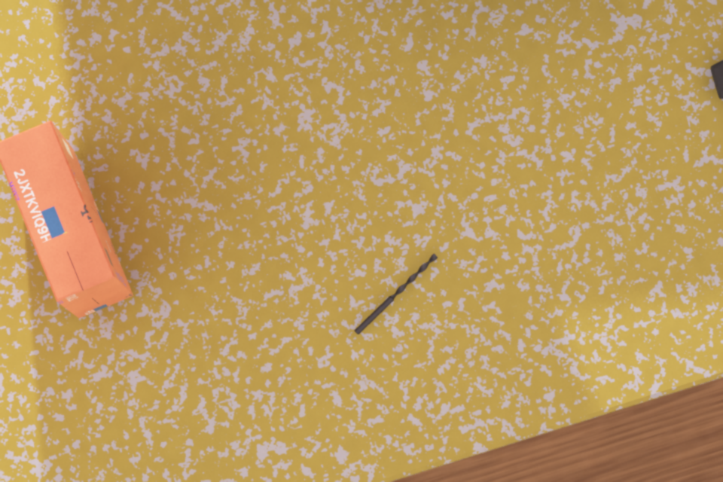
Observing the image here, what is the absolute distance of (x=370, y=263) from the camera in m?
1.111

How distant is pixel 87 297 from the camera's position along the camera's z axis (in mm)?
1054

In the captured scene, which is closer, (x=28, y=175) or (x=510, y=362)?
(x=28, y=175)

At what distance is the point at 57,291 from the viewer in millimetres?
1026

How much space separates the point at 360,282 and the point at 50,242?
162mm

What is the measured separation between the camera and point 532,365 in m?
1.104

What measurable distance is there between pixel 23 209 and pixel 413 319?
0.655ft

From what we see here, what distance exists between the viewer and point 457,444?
110.0cm

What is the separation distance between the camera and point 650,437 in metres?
2.018

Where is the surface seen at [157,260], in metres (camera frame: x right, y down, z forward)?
(-0.099, 0.009, 1.111)

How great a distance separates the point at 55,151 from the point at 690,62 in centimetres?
31.6

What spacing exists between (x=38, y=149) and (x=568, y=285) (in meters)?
0.265

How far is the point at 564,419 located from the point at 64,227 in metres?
0.258

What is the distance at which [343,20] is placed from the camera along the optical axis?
112.6 cm

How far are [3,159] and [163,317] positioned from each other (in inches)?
4.86

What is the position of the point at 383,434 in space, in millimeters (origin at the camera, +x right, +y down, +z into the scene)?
(11, 93, 1100)

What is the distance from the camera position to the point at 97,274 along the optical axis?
1027 mm

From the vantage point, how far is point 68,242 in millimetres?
1029

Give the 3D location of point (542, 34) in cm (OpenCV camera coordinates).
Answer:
(8.9, -10.1, 112.5)

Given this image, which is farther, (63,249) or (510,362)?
(510,362)

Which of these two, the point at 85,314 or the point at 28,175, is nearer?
the point at 28,175
